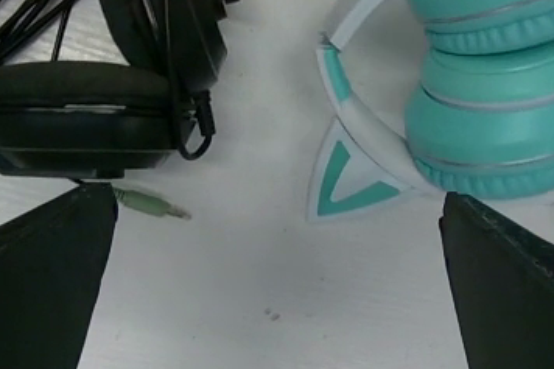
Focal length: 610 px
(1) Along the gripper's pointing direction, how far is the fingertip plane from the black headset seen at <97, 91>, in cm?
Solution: 7.5 cm.
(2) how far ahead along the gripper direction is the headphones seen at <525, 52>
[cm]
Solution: 7.8 cm.
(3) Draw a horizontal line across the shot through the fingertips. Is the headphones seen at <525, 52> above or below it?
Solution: Above.
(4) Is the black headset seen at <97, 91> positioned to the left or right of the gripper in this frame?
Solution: Left.
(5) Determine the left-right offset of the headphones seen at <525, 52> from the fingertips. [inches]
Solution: Right by 3.4 in.
